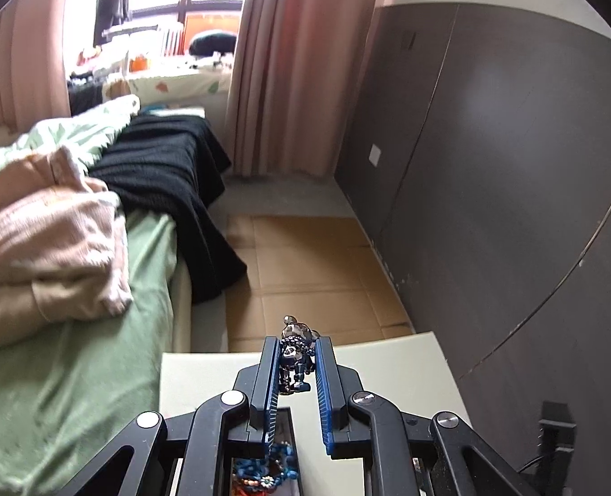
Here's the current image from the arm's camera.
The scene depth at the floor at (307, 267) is 44.0 inches.
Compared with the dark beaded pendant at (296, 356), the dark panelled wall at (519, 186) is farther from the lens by 16.4 inches.
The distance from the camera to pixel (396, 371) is 14.3 inches.
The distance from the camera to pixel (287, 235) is 49.1 inches.
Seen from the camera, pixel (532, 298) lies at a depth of 19.5 inches.
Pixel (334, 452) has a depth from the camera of 2.4 inches.
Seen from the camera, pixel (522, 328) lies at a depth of 20.2 inches.
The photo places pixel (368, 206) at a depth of 52.4 inches.
